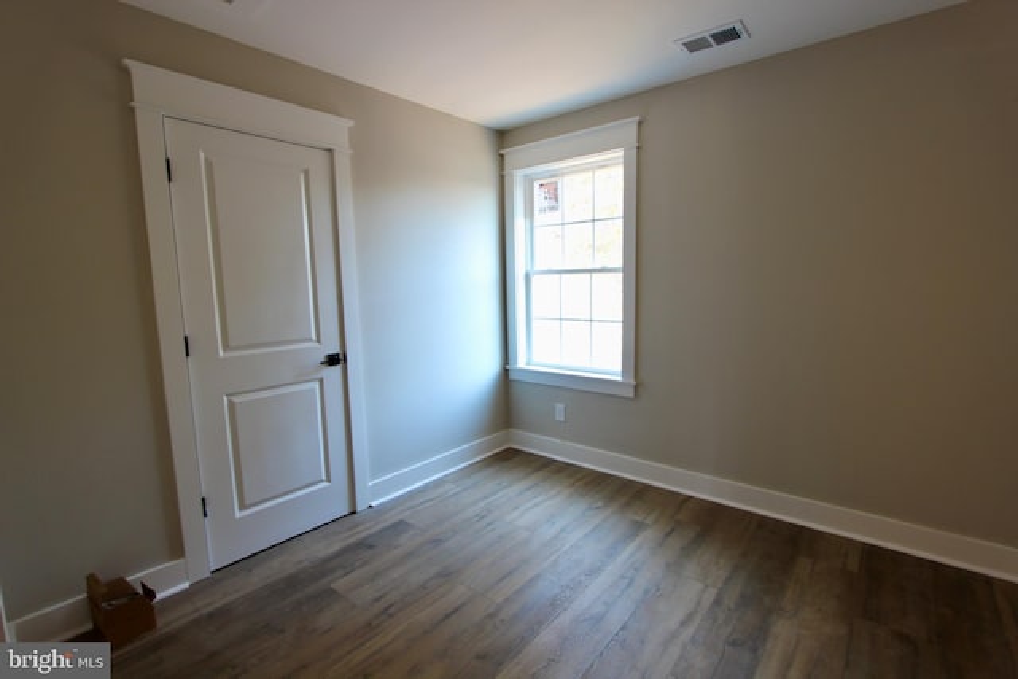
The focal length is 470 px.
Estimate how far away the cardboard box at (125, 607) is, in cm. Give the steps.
Opposite edges: (117, 577), (117, 649)
Actual span: about 28.4 cm
Apparent span = 649 - 577 = 72 px
Distance from the camera = focal length * actual span / apparent span = 470 * 28.4 / 72 = 185.4 cm
